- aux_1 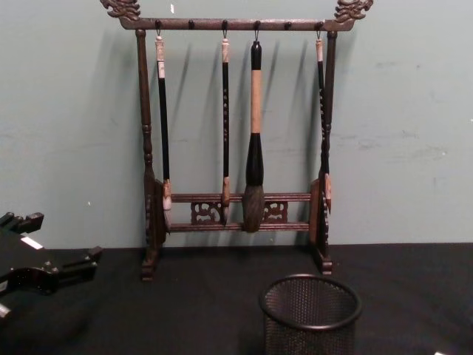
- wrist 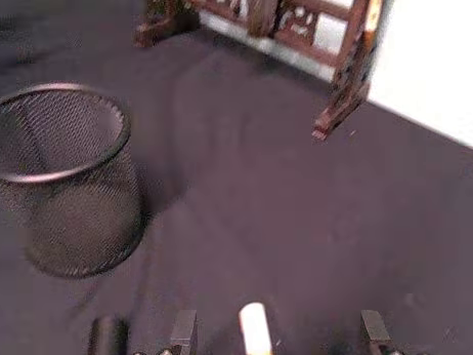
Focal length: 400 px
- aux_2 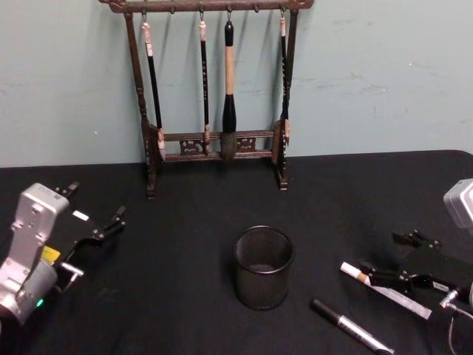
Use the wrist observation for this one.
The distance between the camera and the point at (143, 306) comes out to 0.261 meters.
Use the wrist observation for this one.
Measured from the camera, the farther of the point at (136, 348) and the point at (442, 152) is the point at (442, 152).
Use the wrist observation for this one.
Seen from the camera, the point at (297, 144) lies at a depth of 0.387 meters.
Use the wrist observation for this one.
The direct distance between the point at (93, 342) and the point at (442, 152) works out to 0.353 meters.
